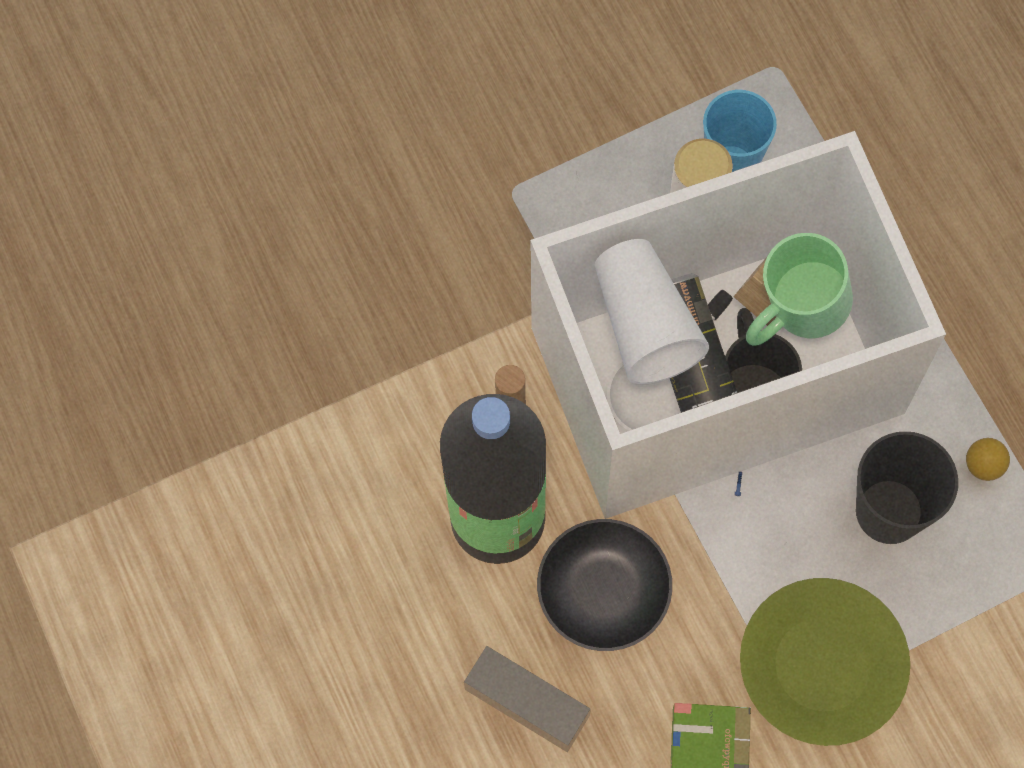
Query: What distance separates the mug at pixel (804, 287) from the camera? [m] Leave out the unit.
Result: 1.96
Query: Camera-to-cup at pixel (904, 486) range? [m] Leave out the unit.
Result: 2.03
Query: Please tell me the depth of the ball at pixel (987, 459) as seen from the camera. [m] Leave out the unit.
Result: 2.00
Query: what is the distance from camera to pixel (319, 307) minus the distance to pixel (742, 644)
[m] Leave out the unit.
Result: 1.04
Query: Which is nearer in depth, pixel (742, 143) or pixel (543, 105)?
Result: pixel (742, 143)
Query: Could you check if the bowl at pixel (604, 585) is closer to the camera than 4 m?
Result: yes
Query: How much distance lies between pixel (319, 307) and the ball at pixel (987, 459), point to point? [m] Leave out the unit.
Result: 1.24
Query: Say the depth of pixel (69, 256). [m] Leave out the unit.
Result: 3.04
